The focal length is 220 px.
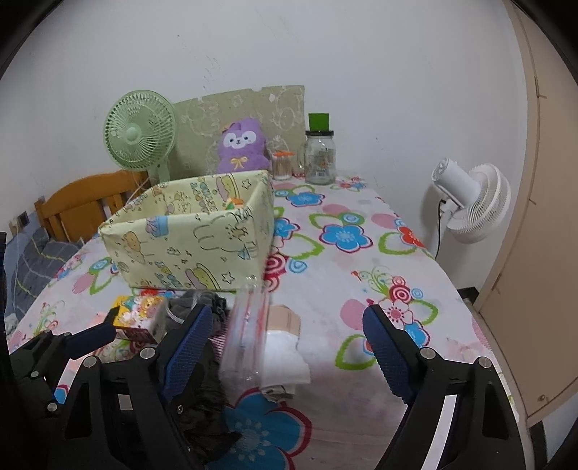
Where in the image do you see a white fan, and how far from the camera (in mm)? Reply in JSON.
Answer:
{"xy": [469, 202], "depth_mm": 502}

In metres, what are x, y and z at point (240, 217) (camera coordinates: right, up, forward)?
(-0.040, 0.026, 0.189)

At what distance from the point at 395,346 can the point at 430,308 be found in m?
0.172

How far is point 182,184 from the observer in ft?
1.041

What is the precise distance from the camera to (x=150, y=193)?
11.81 inches

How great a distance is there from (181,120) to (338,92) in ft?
1.641

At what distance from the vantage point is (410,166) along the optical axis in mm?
649

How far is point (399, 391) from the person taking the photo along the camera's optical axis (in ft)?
0.204

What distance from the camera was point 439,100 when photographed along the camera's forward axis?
1.647 ft

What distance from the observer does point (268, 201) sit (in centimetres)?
27.9

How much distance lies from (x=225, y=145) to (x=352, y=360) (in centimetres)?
57.6

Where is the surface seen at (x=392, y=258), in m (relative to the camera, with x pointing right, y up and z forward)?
(0.144, -0.014, 0.280)

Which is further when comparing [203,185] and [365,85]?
[365,85]

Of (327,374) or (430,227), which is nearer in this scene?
(327,374)

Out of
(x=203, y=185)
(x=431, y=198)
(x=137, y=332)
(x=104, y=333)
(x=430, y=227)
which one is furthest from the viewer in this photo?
(x=430, y=227)

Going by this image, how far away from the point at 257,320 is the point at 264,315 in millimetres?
11

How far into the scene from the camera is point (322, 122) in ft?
1.555

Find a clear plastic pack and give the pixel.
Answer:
(247,336)

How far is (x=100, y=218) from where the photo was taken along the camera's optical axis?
2.355 feet
